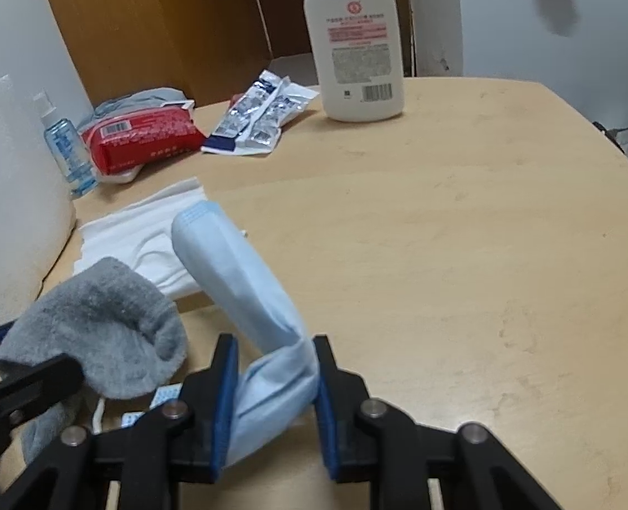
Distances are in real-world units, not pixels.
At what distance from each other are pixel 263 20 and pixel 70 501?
4.136 m

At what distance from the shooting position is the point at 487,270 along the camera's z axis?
170 millimetres

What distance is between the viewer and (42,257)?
0.705ft

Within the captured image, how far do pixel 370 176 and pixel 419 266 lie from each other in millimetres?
91

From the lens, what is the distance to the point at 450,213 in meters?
0.206

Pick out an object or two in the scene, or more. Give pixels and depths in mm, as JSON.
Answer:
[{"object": "small sanitiser bottle", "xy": [67, 152], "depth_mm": 289}, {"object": "light blue face mask", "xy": [255, 317], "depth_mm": 103}]

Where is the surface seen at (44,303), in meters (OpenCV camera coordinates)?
(-0.120, 0.022, 0.116)

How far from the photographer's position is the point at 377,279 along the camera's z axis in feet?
0.584

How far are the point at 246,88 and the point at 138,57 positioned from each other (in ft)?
3.988

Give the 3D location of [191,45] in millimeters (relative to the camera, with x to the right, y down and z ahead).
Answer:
(-602, -1099, 1436)

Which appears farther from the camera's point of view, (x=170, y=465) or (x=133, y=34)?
(x=133, y=34)

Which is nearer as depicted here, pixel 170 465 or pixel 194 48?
pixel 170 465

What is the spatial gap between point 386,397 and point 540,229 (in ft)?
0.484

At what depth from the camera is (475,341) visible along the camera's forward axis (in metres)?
0.144

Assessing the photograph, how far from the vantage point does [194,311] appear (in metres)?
0.177

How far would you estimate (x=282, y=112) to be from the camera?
12.28 inches

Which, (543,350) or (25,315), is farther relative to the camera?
(543,350)

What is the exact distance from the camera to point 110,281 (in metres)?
0.134
